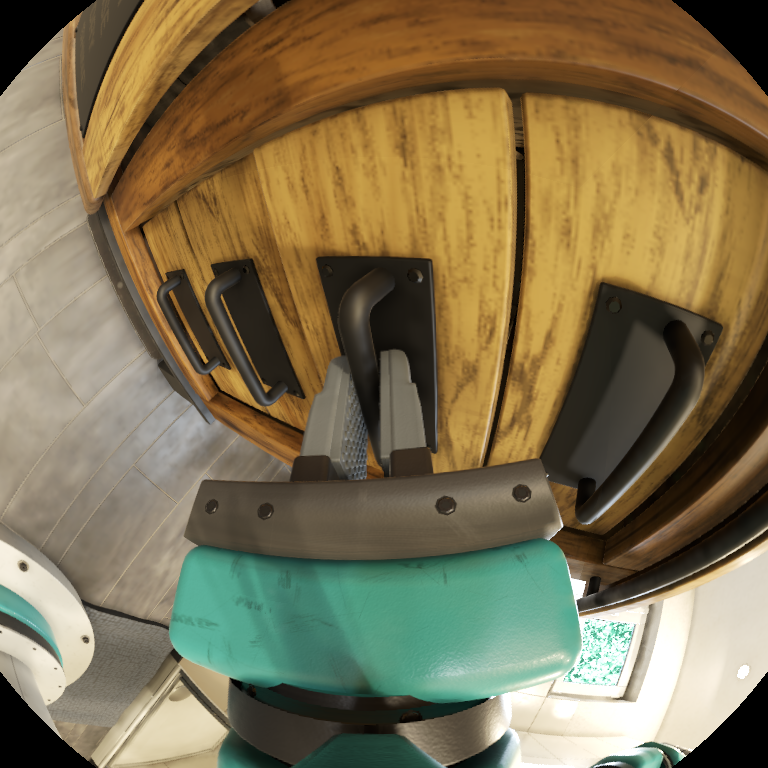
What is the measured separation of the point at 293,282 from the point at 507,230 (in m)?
0.102

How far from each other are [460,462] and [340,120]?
0.175 meters

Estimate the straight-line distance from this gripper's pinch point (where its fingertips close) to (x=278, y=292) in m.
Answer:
0.079

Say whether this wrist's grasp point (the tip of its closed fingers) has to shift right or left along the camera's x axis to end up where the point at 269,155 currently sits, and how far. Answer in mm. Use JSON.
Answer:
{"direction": "left", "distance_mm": 43}

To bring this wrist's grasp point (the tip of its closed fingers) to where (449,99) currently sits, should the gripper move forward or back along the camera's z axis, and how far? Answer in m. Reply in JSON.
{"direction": "back", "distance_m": 0.080}

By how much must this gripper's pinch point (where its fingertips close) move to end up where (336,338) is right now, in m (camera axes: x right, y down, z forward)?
(-0.019, -0.023, 0.009)

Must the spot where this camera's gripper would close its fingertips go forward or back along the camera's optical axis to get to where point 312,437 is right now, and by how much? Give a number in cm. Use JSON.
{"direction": "back", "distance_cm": 4.4}

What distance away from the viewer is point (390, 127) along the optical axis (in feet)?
0.213

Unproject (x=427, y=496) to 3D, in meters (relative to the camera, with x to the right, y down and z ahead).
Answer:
(0.010, 0.025, 0.061)

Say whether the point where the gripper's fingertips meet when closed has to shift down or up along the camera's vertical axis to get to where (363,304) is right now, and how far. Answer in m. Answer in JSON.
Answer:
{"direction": "up", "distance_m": 0.026}

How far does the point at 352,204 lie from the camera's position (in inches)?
3.57

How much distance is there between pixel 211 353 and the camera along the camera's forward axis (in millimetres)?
263

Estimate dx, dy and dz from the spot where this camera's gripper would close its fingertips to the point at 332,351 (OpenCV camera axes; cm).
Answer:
(-2.3, -1.8, 2.2)

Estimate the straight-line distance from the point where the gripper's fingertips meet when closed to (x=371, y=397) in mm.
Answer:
20

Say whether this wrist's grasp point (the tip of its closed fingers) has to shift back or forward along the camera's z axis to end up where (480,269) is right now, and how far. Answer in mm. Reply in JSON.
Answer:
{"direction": "back", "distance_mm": 46}

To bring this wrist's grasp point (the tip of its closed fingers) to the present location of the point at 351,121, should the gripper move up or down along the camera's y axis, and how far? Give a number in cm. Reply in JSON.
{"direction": "up", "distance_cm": 8.8}

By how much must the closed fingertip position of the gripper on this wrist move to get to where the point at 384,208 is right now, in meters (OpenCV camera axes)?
(0.005, -0.061, -0.045)

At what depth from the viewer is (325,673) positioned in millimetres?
33

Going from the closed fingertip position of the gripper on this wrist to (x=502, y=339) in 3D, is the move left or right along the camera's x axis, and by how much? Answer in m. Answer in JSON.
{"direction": "right", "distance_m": 0.048}

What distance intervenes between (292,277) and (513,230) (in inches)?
4.02
